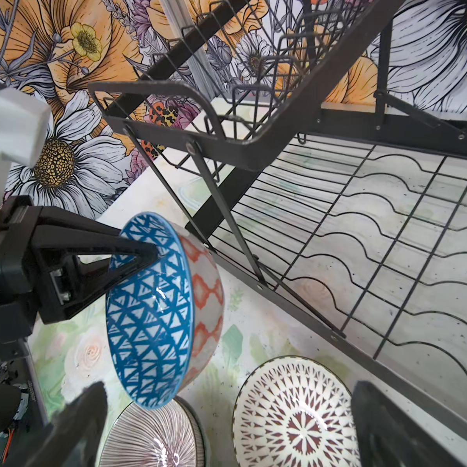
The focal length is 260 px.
### Which direction, right or left, would a robot push the dish rack at [436, 255] to get it to the blue bowl at [150, 302]?
left

### Would a 400 millimetres advance of the gripper leave its fingertips short of the spot where they're even with the dish rack at [436, 255]?
nope

### Moving forward 89 millimetres, would the gripper's fingertips go farther than the blue bowl at [150, 302]?
nope

